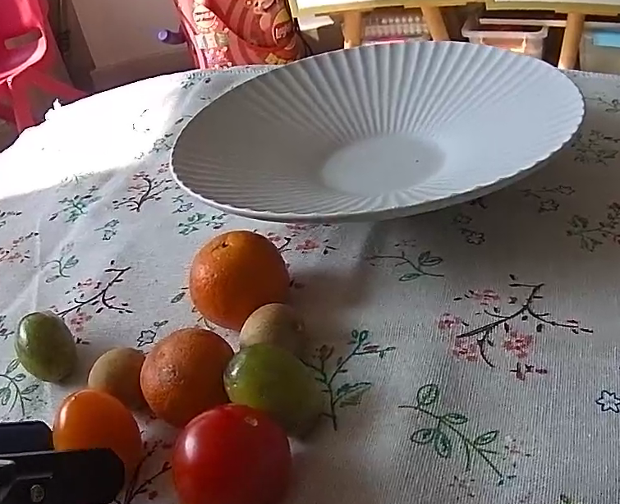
In camera coordinates, point (443, 260) has a depth of 258 mm.
In camera coordinates, point (441, 484) has a depth of 173 mm.
In camera coordinates, point (561, 190) has a depth of 294 mm.
In camera coordinates, point (359, 455) has a depth of 188 mm.
In camera coordinates, point (406, 490) has a depth of 173 mm.
In camera coordinates, point (447, 385) has a depth of 204 mm.
